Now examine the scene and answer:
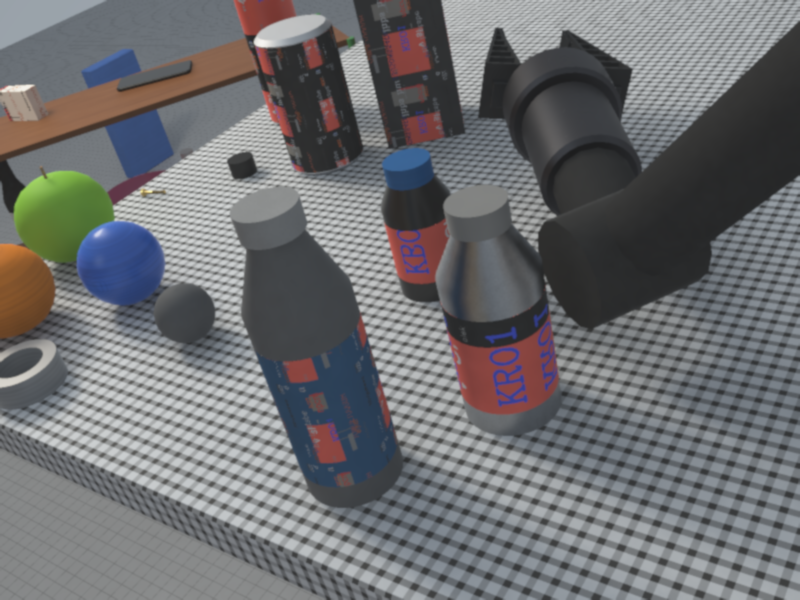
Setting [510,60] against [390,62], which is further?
[390,62]

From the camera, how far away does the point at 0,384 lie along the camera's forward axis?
0.55 m

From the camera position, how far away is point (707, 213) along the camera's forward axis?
371 millimetres

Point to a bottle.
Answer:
(314,353)

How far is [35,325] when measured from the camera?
2.060 feet

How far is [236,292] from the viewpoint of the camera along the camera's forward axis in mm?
621

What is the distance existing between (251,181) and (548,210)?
0.947 feet

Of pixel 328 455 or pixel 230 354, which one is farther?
pixel 230 354

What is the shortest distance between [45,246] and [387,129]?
0.30 metres

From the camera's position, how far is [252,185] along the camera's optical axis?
76.8 centimetres

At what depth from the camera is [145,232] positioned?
2.034ft

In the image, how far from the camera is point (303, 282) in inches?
14.28

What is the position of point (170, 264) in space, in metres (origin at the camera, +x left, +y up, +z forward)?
(0.180, 0.028, 0.678)

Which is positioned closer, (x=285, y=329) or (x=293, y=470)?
(x=285, y=329)

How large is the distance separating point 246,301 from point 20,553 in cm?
144.7

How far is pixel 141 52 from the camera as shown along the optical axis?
4337mm

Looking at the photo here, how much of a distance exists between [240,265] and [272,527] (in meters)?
0.27

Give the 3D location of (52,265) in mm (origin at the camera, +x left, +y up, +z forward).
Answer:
(291, 29, 721)
